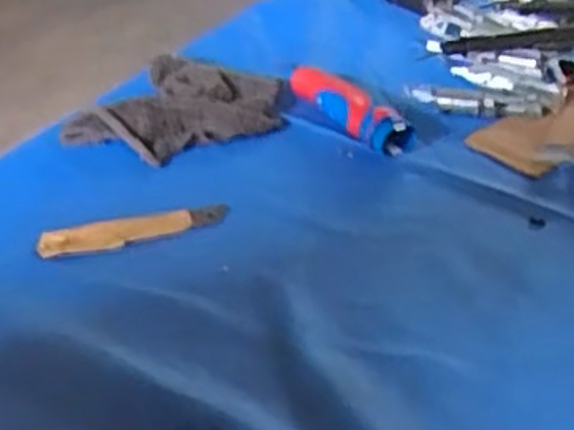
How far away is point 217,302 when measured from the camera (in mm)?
543

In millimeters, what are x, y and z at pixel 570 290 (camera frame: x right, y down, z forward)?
(166, 44, 534)

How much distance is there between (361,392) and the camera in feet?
1.573

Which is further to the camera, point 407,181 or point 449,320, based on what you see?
point 407,181

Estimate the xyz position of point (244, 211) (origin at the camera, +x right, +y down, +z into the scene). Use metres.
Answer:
(-0.027, -0.003, 0.623)

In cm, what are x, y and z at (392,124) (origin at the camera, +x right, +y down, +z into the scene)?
(7.5, -6.4, 65.1)

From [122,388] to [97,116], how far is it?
26.8cm

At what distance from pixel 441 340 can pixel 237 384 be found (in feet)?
0.378

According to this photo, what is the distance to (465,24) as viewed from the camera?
0.808m

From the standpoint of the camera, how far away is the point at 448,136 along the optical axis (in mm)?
692

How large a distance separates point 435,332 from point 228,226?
160 mm

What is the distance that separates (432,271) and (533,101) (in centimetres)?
20.5

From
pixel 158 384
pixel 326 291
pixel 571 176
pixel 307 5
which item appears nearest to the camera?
pixel 158 384

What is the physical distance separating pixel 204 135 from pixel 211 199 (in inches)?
2.73

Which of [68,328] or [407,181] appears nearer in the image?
[68,328]

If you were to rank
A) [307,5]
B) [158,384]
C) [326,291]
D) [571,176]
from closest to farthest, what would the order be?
1. [158,384]
2. [326,291]
3. [571,176]
4. [307,5]

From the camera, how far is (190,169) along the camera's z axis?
66.5cm

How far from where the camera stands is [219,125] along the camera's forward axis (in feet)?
2.245

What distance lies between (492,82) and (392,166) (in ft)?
0.440

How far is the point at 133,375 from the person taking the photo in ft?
1.600

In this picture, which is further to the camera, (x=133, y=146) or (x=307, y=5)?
(x=307, y=5)

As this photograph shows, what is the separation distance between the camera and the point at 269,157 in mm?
675

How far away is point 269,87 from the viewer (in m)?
0.722
